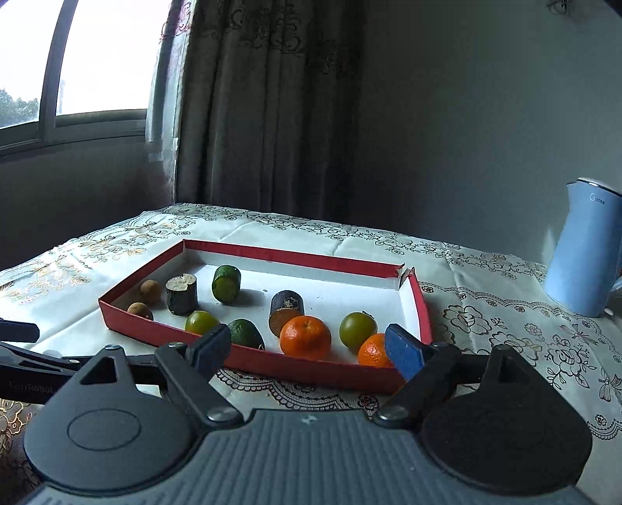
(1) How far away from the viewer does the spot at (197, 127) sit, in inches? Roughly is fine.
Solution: About 29 inches from the camera.
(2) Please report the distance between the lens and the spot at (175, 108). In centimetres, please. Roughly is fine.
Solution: The depth is 68 centimetres.
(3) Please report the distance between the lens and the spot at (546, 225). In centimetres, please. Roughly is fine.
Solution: It's about 80 centimetres away.
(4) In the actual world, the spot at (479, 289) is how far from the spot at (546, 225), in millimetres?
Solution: My estimate is 745 millimetres.
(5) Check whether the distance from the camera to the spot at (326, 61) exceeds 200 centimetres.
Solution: No
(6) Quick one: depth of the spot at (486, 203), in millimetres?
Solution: Approximately 961 millimetres.
